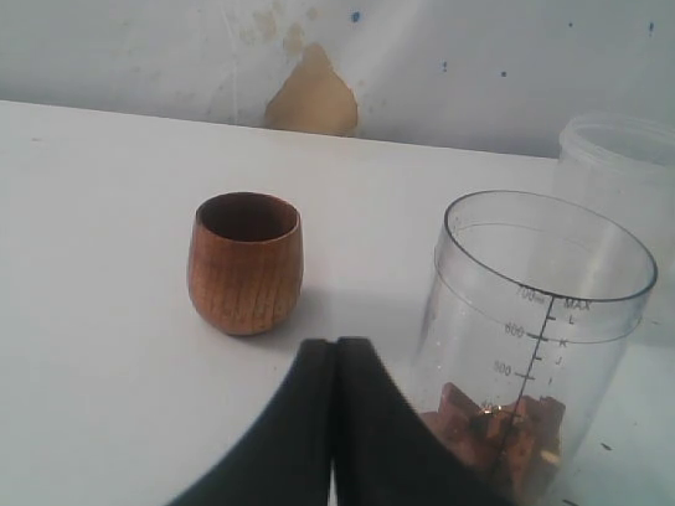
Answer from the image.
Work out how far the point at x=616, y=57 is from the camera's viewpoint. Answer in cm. Approximately 70.9 centimetres.
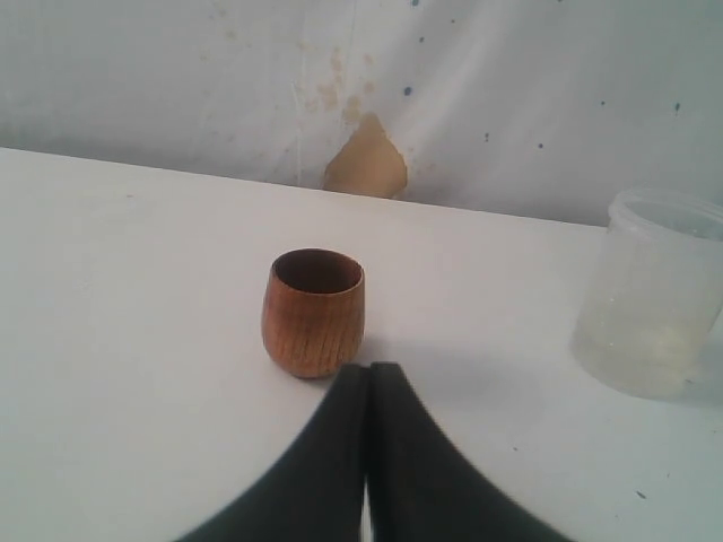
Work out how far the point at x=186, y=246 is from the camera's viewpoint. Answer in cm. Approximately 52.5 centimetres.
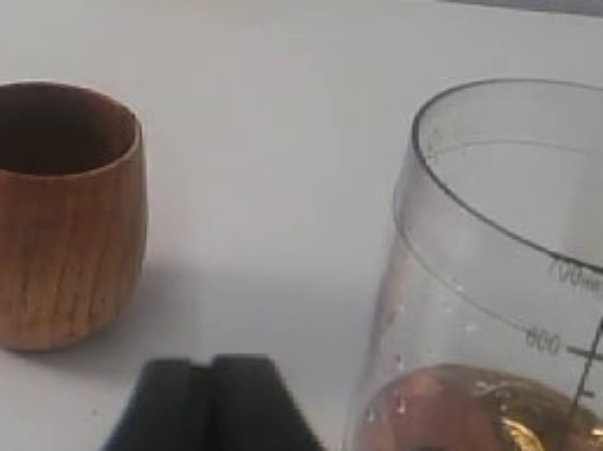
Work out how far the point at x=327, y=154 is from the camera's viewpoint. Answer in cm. Approximately 55.1 centimetres.
